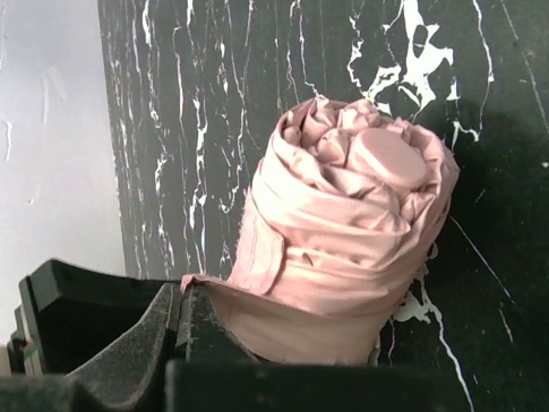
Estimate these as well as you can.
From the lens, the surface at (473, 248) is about 6.2in away.
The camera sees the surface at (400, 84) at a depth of 7.0in.
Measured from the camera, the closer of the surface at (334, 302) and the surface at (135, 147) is the surface at (334, 302).
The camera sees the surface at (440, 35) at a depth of 6.4in.
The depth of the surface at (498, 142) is 5.8in.
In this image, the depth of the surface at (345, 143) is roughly 5.9in.
